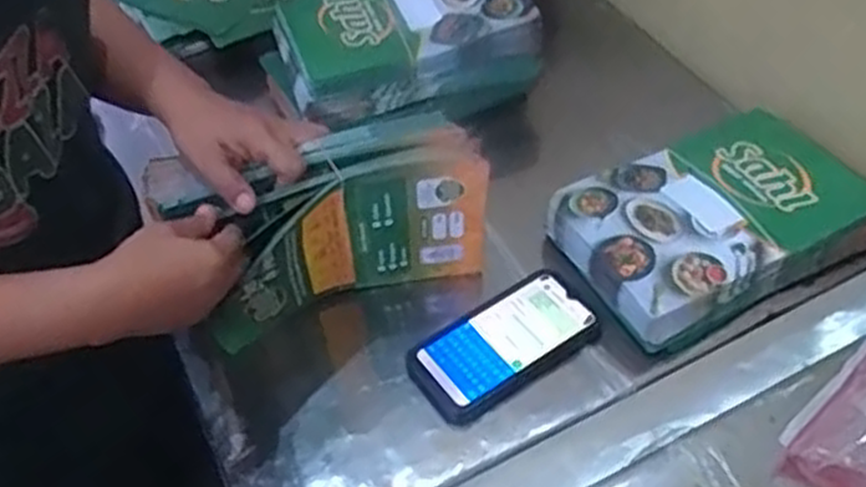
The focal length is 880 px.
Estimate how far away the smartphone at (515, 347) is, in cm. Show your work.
Opposite edges: (426, 396), (578, 295)
Physical size across the view ≈ 15.3 cm
Size in pixels = √((578 - 426)² + (396 - 295)²) = 182 px
Depth = focal length × physical size / size in pixels = 880 × 15.3 / 182 = 74.0 cm
